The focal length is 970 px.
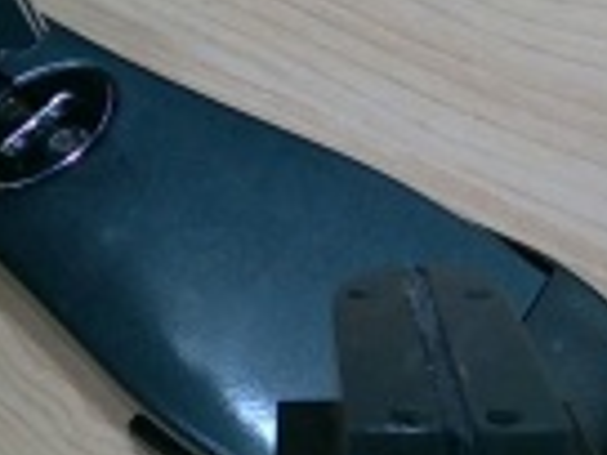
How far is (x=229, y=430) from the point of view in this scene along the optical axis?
0.346ft

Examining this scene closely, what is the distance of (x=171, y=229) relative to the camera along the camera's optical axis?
14.4cm

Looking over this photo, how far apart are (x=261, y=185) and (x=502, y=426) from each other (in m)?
0.072

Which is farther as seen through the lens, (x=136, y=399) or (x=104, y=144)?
(x=104, y=144)

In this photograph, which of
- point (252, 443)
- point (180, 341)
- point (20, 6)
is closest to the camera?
point (252, 443)

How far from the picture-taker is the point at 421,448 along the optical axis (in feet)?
0.245

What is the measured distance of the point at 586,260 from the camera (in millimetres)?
141

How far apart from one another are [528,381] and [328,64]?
0.353 feet

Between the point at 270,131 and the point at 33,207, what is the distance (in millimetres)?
38

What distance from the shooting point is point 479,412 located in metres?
0.076

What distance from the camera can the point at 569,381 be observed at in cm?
9.7

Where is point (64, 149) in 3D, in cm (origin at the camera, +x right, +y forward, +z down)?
(-3.7, 15.5, -1.2)

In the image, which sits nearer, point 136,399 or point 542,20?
point 136,399

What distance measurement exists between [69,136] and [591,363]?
9.2cm

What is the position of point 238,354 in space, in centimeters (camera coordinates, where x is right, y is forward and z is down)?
(-0.8, 11.3, 1.5)

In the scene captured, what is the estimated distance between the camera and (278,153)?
0.477 feet

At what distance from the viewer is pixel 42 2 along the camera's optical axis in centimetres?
20.9

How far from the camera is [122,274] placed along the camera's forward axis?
14.1 centimetres

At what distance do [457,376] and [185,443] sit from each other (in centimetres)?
4.8

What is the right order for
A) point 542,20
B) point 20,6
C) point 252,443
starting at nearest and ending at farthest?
point 252,443 → point 20,6 → point 542,20

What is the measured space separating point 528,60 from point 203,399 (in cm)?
9.1

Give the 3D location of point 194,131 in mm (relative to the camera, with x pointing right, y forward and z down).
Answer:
(-17, 154, -15)
